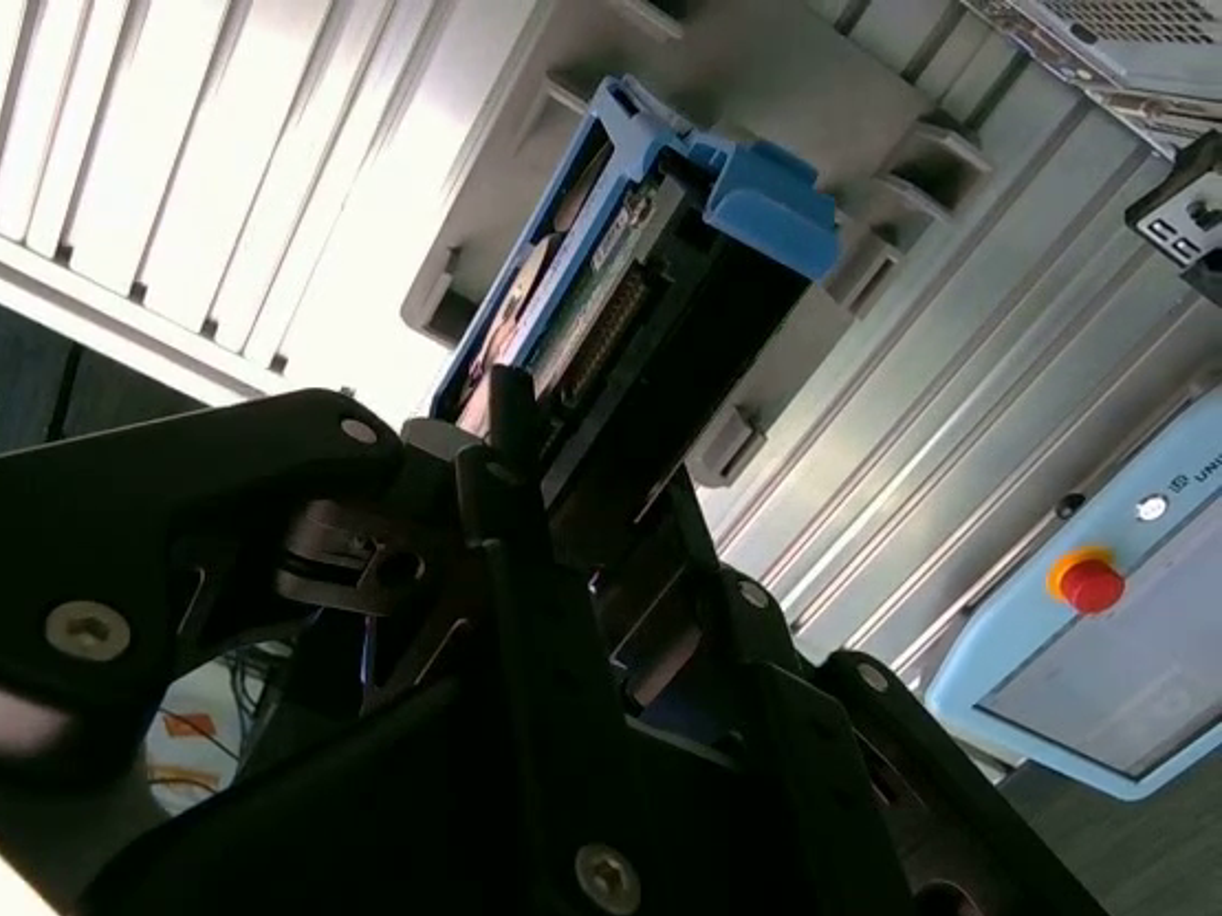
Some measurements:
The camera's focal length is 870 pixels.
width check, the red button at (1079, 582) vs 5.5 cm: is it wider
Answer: no
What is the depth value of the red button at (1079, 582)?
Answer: 47.4 cm
